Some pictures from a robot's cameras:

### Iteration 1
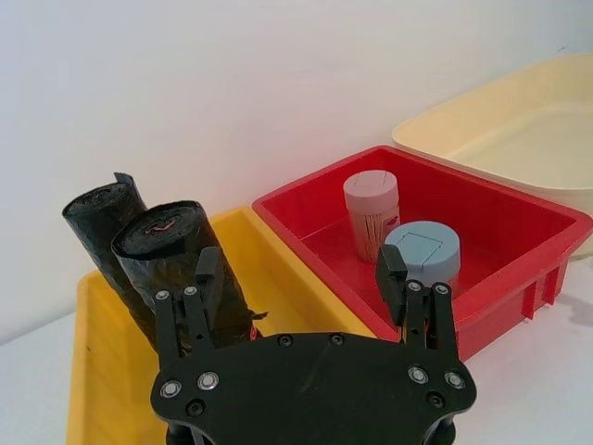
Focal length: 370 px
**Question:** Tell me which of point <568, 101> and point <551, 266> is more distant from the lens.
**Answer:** point <568, 101>

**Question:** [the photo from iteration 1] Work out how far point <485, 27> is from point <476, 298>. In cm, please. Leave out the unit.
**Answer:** 49.7

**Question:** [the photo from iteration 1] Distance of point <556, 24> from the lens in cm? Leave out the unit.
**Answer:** 62.0


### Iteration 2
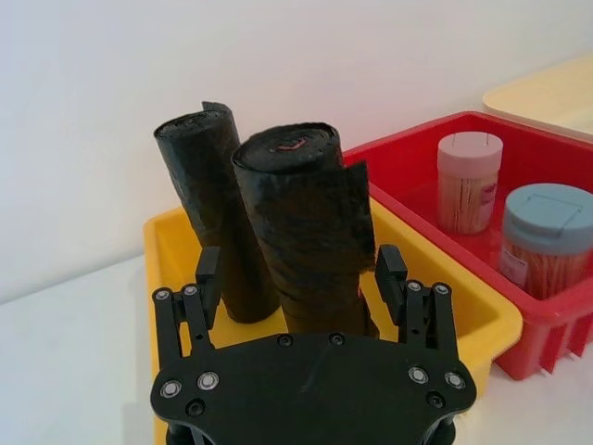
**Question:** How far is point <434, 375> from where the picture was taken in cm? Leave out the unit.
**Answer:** 10.5


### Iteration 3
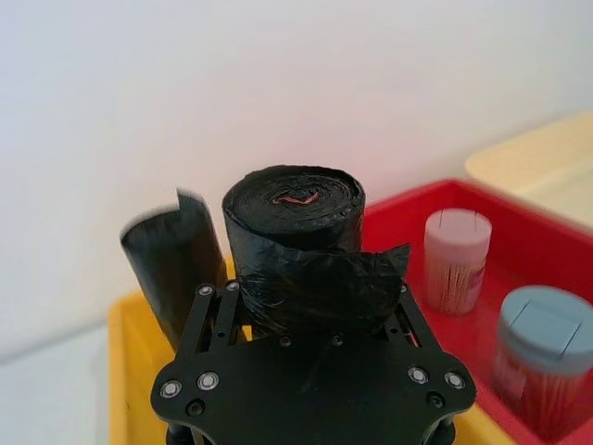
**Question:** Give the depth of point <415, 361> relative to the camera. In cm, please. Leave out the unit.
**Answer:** 10.9

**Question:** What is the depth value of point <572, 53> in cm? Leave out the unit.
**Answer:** 50.6

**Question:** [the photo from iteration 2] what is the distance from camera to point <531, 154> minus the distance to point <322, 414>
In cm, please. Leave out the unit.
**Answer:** 26.7

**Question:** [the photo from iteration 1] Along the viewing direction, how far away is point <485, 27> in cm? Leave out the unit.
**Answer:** 54.7

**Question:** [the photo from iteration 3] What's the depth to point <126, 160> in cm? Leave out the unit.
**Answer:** 30.0

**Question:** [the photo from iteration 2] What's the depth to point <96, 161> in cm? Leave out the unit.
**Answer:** 35.2

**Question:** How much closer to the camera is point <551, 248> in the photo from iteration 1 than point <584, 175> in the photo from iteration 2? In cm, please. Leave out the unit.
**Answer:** 5.8

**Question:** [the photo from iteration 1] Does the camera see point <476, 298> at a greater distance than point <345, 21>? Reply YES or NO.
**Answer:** NO

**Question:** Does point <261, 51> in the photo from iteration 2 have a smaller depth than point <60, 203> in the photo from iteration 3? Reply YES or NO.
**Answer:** NO

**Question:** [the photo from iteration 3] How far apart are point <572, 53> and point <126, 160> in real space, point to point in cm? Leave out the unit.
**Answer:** 59.6

